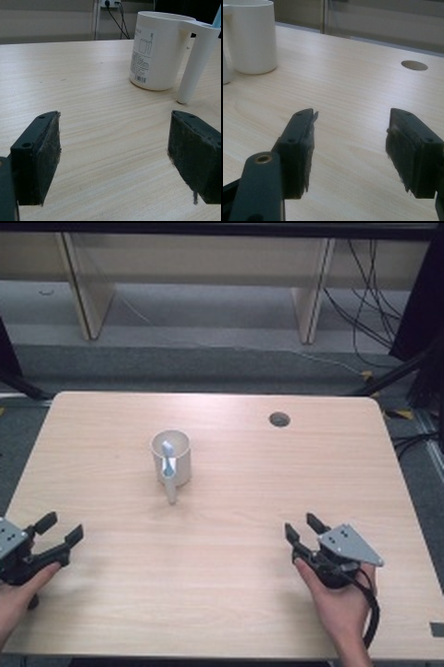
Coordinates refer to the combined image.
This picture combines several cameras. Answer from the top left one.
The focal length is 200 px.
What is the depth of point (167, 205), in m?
0.134
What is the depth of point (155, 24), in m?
0.234
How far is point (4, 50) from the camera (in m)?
0.373
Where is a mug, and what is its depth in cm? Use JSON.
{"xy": [156, 49], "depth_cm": 24.6}
